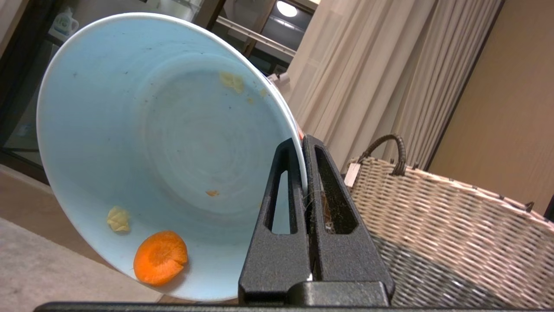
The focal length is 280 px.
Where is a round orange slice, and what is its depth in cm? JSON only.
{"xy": [160, 258], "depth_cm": 16.1}
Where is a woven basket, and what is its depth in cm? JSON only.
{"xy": [446, 225], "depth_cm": 45.7}
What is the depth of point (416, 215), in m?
0.464
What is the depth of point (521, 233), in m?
0.417
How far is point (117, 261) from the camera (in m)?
0.163
